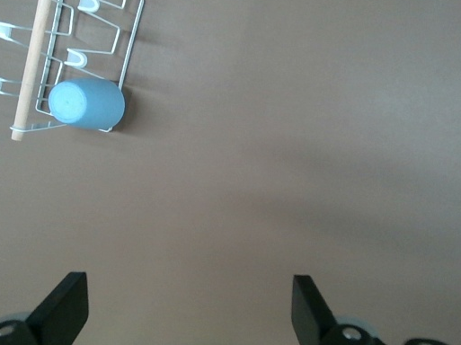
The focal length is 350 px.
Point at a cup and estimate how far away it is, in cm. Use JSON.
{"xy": [86, 105], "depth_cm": 44.2}
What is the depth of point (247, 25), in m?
0.56
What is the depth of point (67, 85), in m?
0.44
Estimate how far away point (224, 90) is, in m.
0.58
